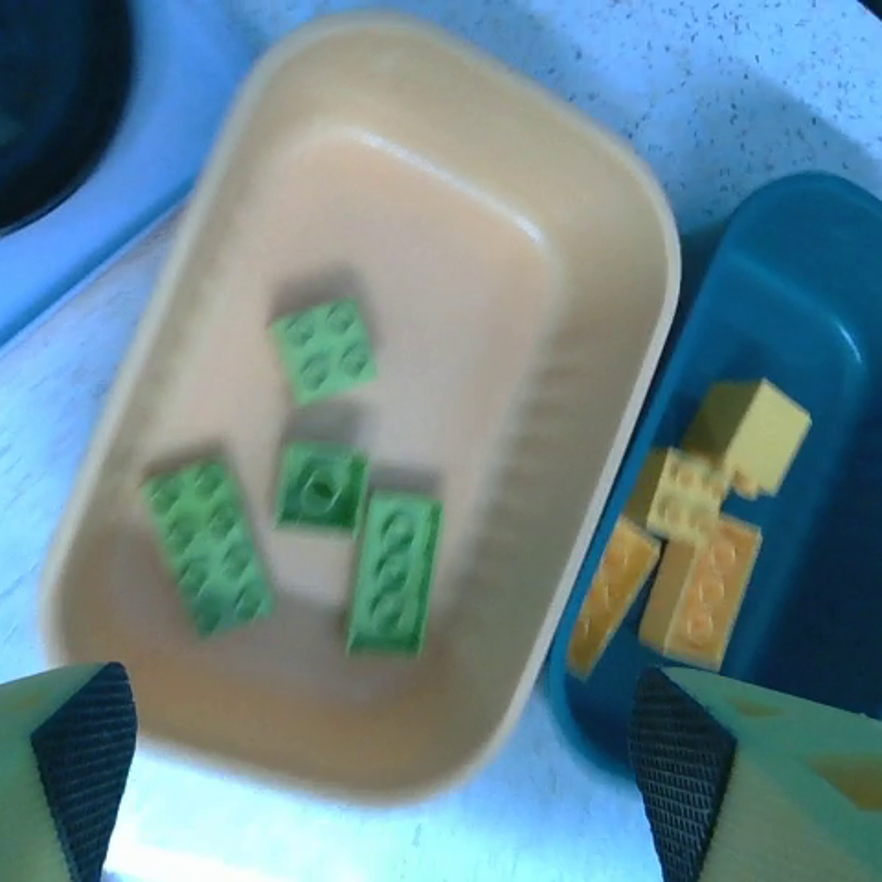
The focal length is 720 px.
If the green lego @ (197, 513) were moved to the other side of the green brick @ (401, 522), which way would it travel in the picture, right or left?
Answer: Right
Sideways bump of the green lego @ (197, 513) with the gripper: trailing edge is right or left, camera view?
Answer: Right
